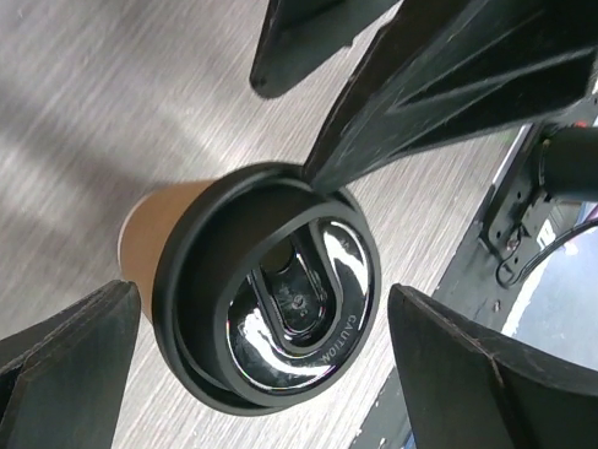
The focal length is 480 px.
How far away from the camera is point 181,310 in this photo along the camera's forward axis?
14.0 cm

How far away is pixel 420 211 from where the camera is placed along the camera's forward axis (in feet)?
1.147

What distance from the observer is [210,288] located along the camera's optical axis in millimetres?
135

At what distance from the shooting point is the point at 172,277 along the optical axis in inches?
5.41

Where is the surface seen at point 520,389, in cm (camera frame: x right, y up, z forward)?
(3.3, -2.5, 7.4)

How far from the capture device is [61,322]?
0.103m

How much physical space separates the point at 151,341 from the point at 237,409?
0.331 feet

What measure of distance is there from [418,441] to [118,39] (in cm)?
19.5

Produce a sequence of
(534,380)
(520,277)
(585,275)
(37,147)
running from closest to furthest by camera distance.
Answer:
(534,380), (37,147), (520,277), (585,275)

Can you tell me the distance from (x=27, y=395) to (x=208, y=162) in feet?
0.578

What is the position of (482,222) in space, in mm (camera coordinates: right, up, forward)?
(148, 1, 397)

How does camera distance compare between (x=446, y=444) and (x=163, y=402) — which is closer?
(x=446, y=444)

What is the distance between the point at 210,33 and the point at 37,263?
13.4cm

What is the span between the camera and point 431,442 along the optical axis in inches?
4.37

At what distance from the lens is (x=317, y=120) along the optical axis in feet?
0.925

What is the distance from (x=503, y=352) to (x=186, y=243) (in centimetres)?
8.7

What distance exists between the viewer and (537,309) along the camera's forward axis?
472mm

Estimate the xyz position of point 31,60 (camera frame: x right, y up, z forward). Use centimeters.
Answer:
(-10.8, 6.6, 18.9)

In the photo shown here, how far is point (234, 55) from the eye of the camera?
0.799 feet

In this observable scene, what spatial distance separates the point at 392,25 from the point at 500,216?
1.055 ft

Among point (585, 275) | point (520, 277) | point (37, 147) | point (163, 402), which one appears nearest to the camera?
point (37, 147)

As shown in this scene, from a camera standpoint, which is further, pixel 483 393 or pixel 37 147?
pixel 37 147

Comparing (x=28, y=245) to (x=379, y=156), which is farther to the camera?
(x=28, y=245)
